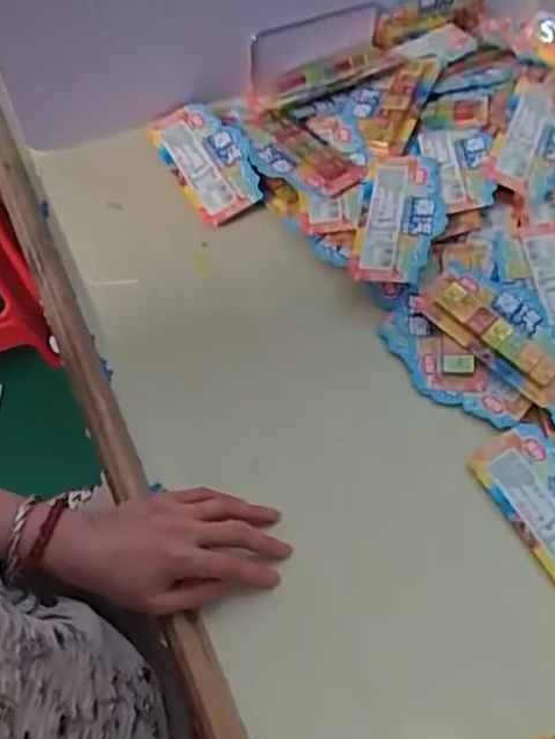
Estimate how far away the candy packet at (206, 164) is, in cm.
71.7
